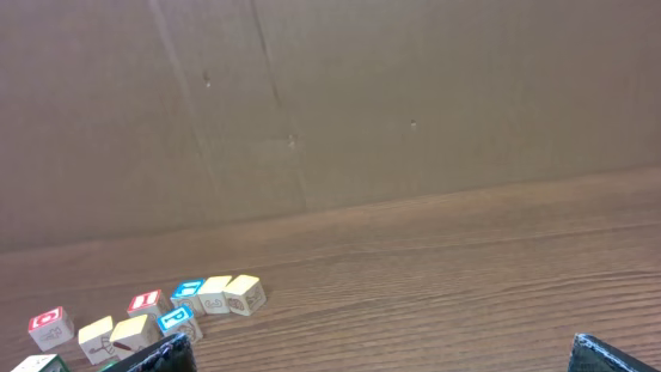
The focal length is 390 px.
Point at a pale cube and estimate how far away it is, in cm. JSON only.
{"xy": [210, 291], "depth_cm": 42.1}
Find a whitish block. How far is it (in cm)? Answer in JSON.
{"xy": [51, 328], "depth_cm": 42.3}
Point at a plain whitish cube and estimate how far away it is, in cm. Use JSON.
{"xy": [176, 322], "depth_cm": 38.3}
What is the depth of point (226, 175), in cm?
63.0
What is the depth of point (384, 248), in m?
0.51
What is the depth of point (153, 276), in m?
0.54
